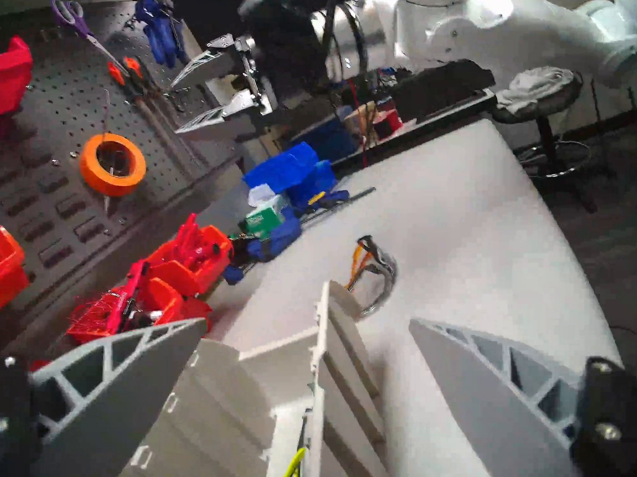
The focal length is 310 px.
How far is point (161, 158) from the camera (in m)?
0.681
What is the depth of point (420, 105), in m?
1.008
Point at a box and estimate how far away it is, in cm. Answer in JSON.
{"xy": [265, 218], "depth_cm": 81.3}
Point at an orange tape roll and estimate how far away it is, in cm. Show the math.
Location: (97, 176)
Endpoints: (84, 144), (137, 184)
Size in the image = sqrt((137 - 84)**2 + (184 - 144)**2) = 66 px
True size ~ 11.7 cm
Depth = focal length * true size / size in the image = 310 * 11.7 / 66 = 55.0 cm
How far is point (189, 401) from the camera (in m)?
0.228
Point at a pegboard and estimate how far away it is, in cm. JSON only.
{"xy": [8, 172], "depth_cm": 41.6}
